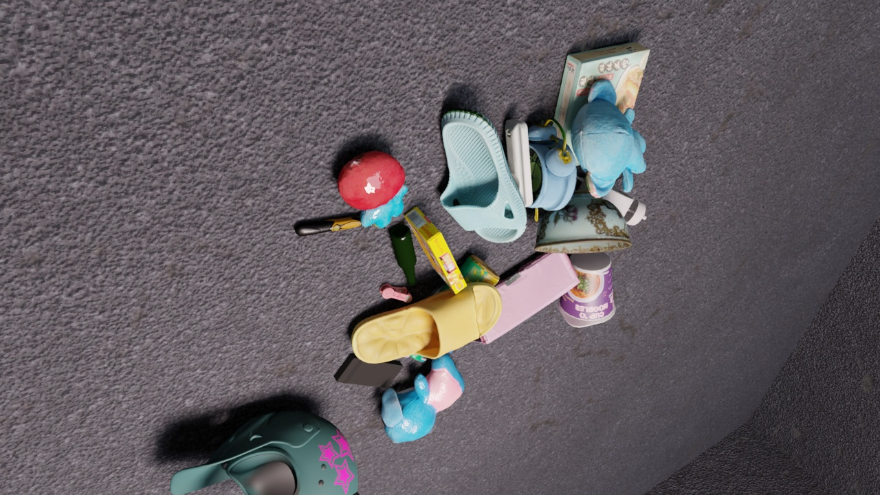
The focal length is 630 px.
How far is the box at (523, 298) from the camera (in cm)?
125.7
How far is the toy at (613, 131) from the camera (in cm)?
99.9
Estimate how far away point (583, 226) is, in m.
1.018
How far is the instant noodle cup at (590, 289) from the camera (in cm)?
131.3
